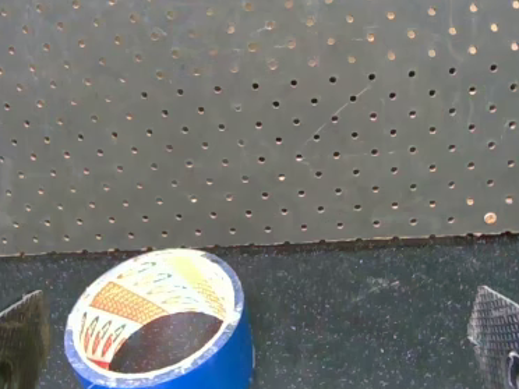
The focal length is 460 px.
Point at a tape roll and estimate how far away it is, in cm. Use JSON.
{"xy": [158, 346], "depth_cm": 27.3}
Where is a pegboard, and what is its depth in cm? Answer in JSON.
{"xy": [381, 69], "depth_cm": 29.8}
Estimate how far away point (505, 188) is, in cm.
30.9
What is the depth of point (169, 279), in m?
0.277
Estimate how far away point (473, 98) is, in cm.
29.7
